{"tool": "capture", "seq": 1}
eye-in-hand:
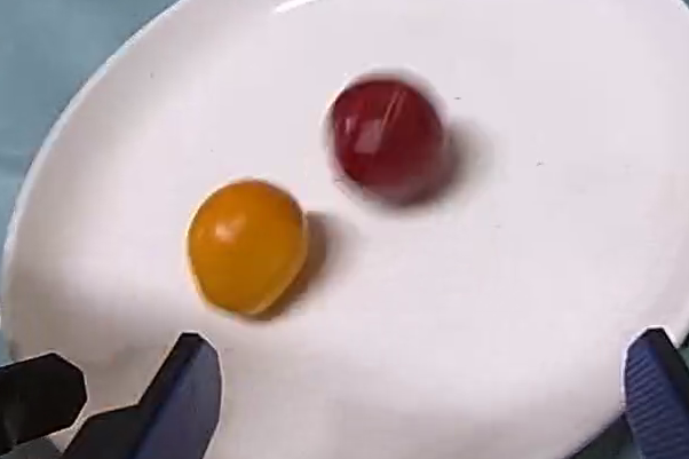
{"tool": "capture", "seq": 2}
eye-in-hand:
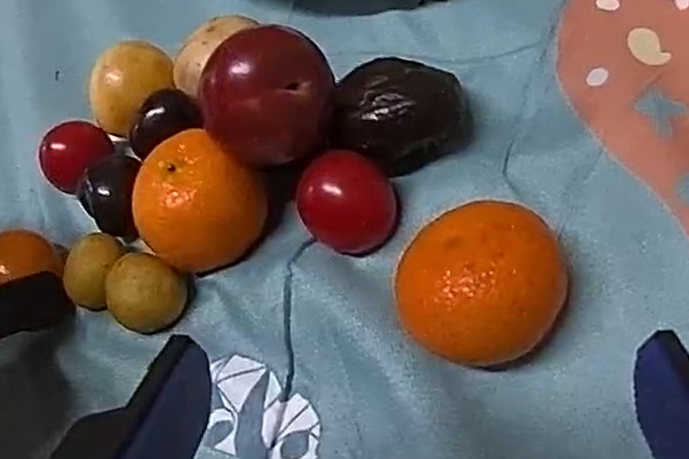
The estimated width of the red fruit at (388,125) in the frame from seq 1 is 0.037 m.
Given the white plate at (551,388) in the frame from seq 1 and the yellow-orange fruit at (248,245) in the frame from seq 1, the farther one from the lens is the yellow-orange fruit.
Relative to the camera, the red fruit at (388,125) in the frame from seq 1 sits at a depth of 0.211 m.
